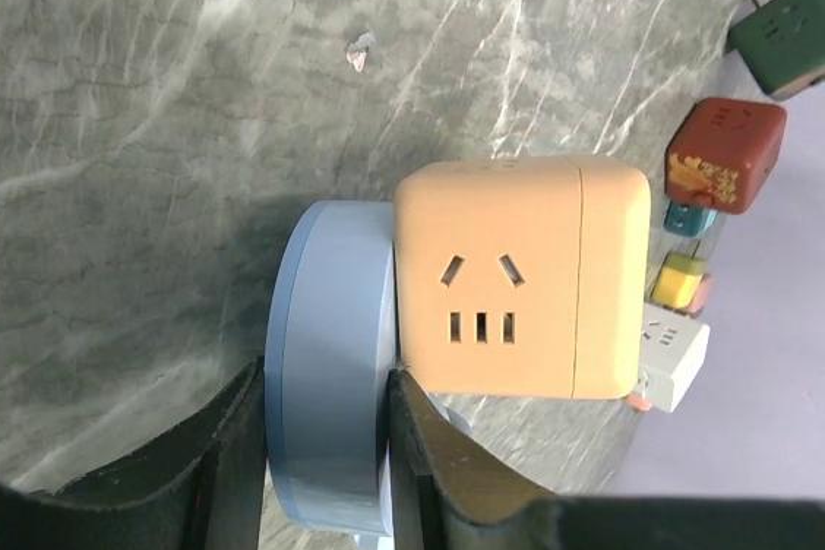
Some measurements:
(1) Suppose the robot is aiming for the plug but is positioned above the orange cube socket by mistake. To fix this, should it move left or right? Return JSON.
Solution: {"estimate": "left"}
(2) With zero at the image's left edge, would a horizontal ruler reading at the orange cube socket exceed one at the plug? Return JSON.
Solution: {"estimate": "yes"}
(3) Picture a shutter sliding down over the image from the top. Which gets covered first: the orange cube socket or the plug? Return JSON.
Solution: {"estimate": "the orange cube socket"}
